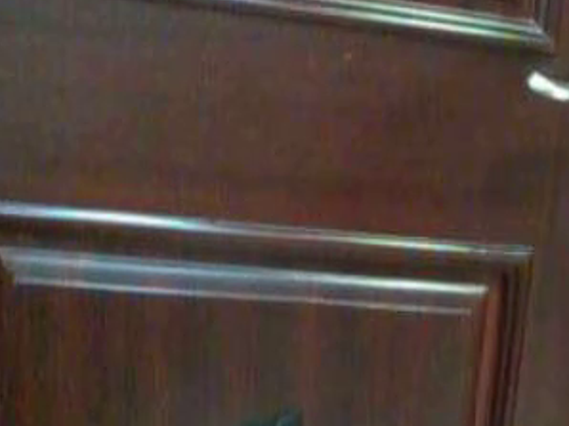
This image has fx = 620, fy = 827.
Input: depth of the spot at (6, 365)
(Unit: centimeters)
Output: 53.1
Input: How far is the spot at (531, 348) located from the spot at (6, 365) (centimeters)?
Output: 42.0
Input: Work out how far the spot at (354, 329) is from the camera's viewpoint. (Unit: centimeters)
Output: 50.9
Input: Guess how far the spot at (268, 193) is from the lens. (Unit: centimeters)
Output: 49.3
